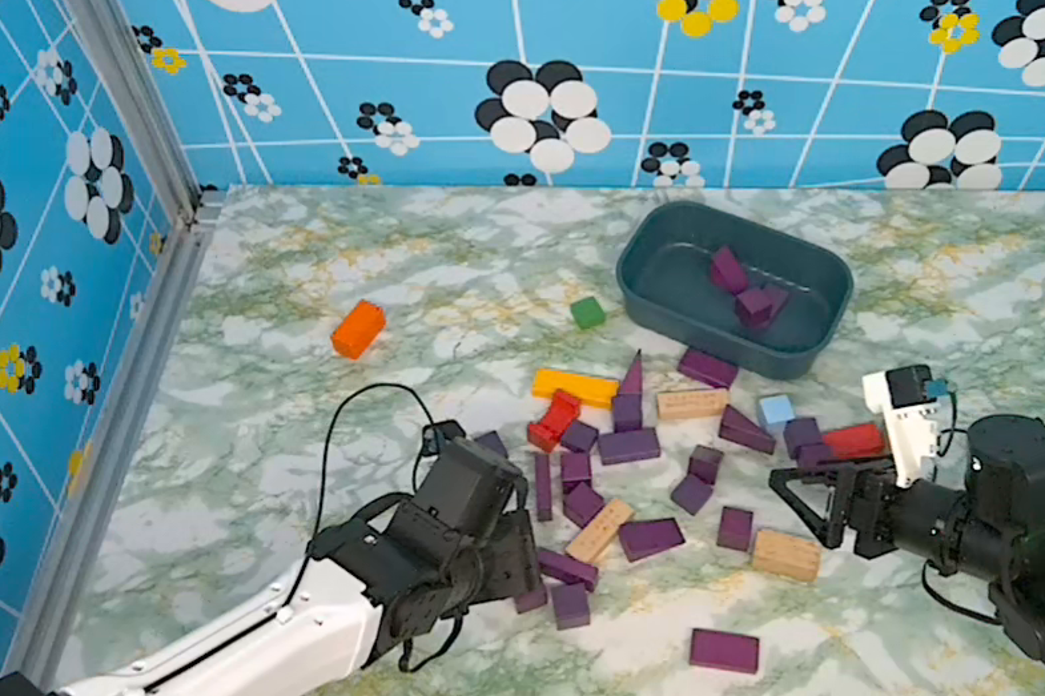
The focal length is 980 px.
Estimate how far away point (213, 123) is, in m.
1.185
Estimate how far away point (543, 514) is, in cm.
94.6
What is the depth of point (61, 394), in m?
1.020
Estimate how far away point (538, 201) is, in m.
1.233
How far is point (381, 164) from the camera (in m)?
1.235
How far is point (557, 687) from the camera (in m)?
0.859
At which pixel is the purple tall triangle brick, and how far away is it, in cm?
(628, 419), 101.2 cm
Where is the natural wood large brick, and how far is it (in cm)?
(775, 552), 90.5 cm
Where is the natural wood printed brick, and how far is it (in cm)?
(676, 405), 102.5 cm
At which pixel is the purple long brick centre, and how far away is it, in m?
(642, 539), 0.937 m
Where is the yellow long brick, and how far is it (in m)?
(599, 393), 1.031 m
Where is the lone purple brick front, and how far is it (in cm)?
(739, 652), 86.7 cm
